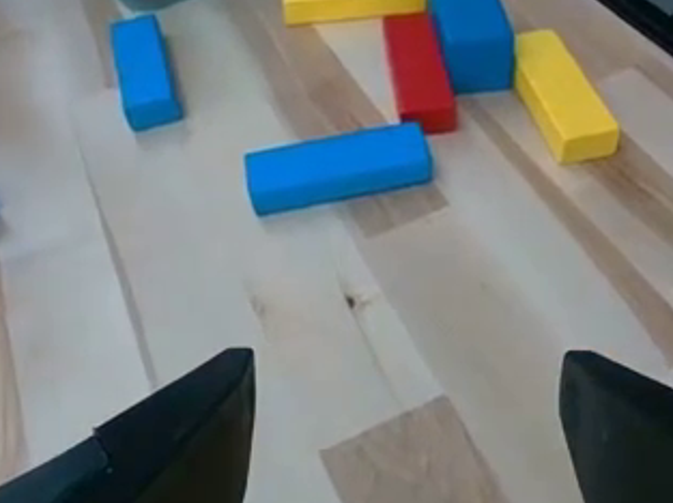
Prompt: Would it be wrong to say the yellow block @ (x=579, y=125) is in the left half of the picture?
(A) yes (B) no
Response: A

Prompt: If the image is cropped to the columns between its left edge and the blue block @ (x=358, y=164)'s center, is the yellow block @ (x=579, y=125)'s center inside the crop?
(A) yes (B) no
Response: B

